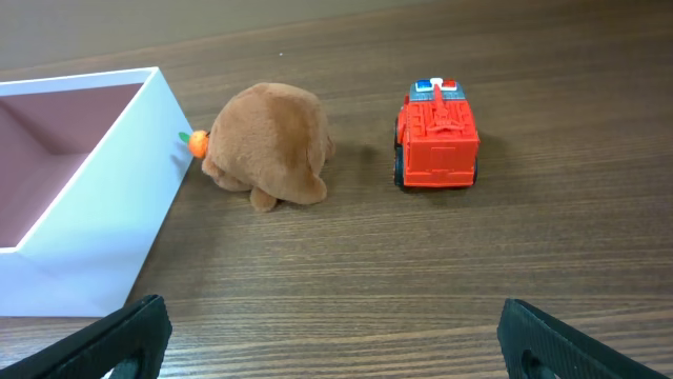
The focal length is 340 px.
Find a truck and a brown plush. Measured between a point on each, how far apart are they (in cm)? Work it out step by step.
Truck: pixel (437, 141), depth ~ 23.0 cm
Brown plush: pixel (269, 152), depth ~ 25.5 cm
Difference across the image ~ 11.8 cm
Depth difference = 25.5 - 23.0 = 2.5 cm
Distance = sqrt(difference across the image**2 + depth difference**2) = sqrt(11.8**2 + 2.5**2) = 12.1 cm
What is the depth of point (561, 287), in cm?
21.9
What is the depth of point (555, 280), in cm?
22.2
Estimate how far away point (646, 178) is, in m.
0.267
